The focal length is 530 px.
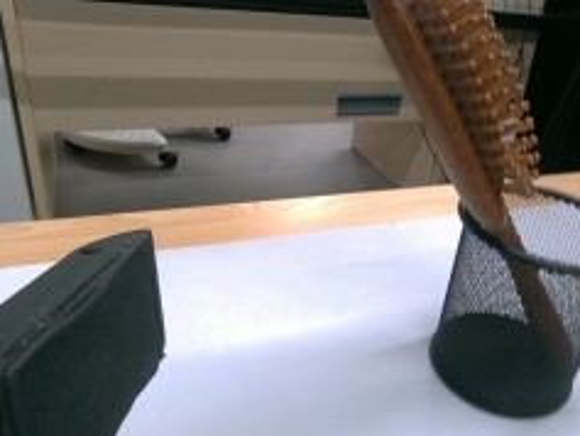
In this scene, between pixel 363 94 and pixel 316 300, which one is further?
pixel 363 94

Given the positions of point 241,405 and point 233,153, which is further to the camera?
point 233,153

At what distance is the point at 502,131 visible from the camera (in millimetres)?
204

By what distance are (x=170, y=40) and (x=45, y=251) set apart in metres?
1.024

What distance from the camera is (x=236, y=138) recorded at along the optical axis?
2.223 metres

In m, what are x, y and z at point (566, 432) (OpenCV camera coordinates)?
(0.143, 0.111, 0.257)

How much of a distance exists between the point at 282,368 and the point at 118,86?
1.202m

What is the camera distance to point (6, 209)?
137.3 centimetres

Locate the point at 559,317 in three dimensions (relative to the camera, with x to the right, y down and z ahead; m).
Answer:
(0.125, 0.046, 0.233)

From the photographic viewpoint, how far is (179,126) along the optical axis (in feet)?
4.736

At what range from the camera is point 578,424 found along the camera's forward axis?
262 mm

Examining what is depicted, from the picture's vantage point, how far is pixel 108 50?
4.247ft

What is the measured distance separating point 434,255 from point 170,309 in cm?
19.8

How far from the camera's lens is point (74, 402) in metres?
0.071

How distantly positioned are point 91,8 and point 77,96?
211 mm

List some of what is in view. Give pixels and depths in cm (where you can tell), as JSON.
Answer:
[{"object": "wooden hairbrush", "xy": [456, 79], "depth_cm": 20.0}, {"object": "black mesh cup", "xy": [529, 300]}]

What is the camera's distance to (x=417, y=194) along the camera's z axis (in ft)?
1.777

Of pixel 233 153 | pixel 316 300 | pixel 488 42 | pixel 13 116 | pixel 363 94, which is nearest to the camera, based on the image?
pixel 488 42
